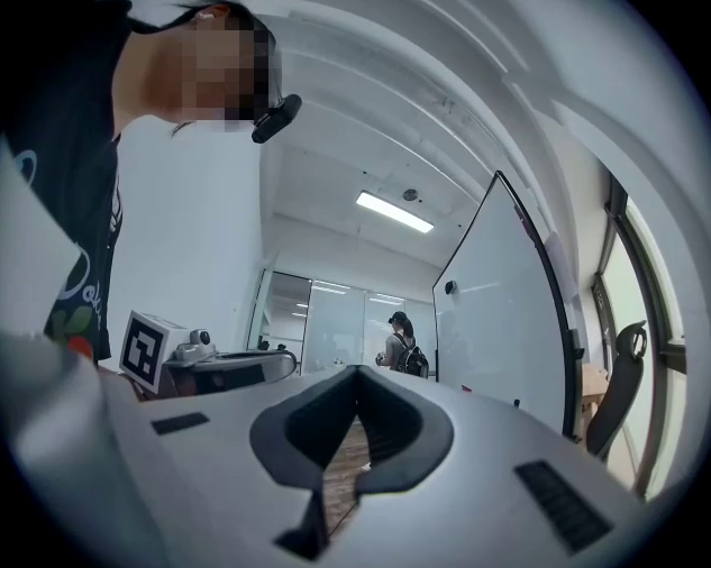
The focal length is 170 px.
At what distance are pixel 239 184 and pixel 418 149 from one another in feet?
4.261

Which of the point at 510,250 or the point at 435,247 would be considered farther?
the point at 435,247

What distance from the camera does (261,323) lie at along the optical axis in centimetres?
252.6

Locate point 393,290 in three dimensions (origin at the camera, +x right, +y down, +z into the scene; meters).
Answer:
(0.845, 0.137, 3.678)

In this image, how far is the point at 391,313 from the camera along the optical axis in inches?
139.62

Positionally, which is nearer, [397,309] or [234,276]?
[234,276]

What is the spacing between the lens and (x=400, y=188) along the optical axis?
2.266 m

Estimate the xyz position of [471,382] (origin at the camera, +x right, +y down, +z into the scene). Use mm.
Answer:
(595, 507, 697)

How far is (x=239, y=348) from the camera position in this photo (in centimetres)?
201.6

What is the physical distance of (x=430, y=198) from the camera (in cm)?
235.6

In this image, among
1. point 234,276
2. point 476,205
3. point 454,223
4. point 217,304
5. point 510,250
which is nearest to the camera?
point 510,250

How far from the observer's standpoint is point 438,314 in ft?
4.421

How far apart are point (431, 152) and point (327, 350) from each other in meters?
3.015

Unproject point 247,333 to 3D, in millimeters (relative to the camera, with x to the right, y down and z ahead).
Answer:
(-1717, 796, 2376)

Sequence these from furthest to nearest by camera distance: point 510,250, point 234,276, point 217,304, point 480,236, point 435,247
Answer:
point 435,247 → point 234,276 → point 217,304 → point 480,236 → point 510,250

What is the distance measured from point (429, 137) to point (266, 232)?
3009 millimetres

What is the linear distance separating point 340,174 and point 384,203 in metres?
0.835

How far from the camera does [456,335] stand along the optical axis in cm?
94.7

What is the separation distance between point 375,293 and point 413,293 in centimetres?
102.6

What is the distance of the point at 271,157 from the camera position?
186.3cm

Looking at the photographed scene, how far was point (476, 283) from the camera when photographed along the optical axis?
711 millimetres

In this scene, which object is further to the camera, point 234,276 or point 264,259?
point 264,259

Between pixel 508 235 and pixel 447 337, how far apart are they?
0.870 meters
